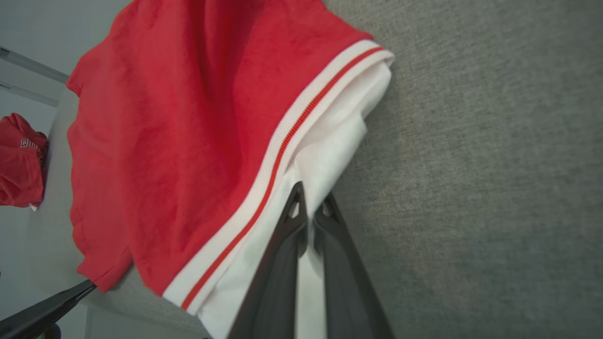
the spot at pixel (259, 44) depth	13.2 centimeters
the spot at pixel (251, 149) depth	12.6 centimeters
the spot at pixel (478, 133) depth	8.4 centimeters
the spot at pixel (309, 130) depth	10.4 centimeters
the spot at pixel (447, 46) depth	9.1 centimeters
the spot at pixel (389, 259) depth	9.7 centimeters
the spot at pixel (552, 121) camera depth	7.4 centimeters
the spot at pixel (259, 44) to the spot at pixel (389, 259) dist	13.0 centimeters
